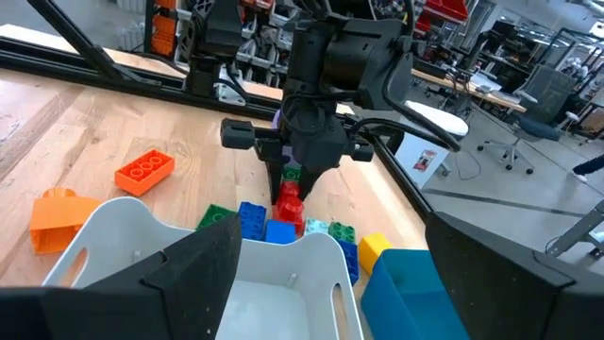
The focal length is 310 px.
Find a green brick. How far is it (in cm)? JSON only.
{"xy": [341, 231], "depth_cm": 37.3}
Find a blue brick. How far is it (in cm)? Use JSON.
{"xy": [279, 229], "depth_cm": 32.9}
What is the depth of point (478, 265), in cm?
7.8
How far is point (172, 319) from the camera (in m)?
0.062
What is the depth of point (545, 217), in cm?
279.2
